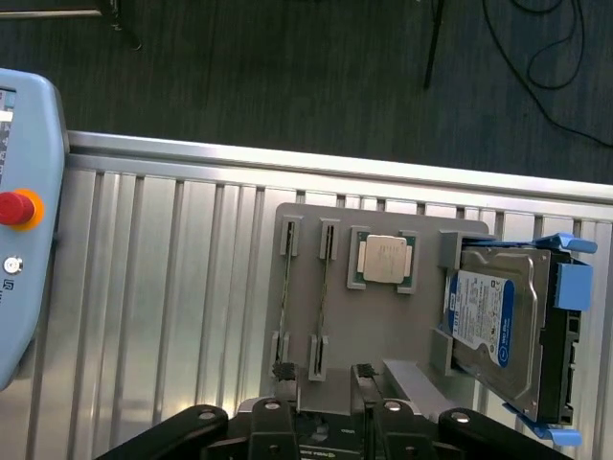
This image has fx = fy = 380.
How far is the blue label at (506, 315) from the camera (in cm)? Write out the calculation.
Real span ~ 5.7 cm
Opposite edges: (502, 366), (509, 281)
Span in the image = sqrt((509 - 502)**2 + (366 - 281)**2) = 85 px
Depth = focal length * real span / span in the image = 380 * 5.7 / 85 = 25.5 cm
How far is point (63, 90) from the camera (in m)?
1.197
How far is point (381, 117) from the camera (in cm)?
122.7
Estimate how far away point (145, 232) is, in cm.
36.9
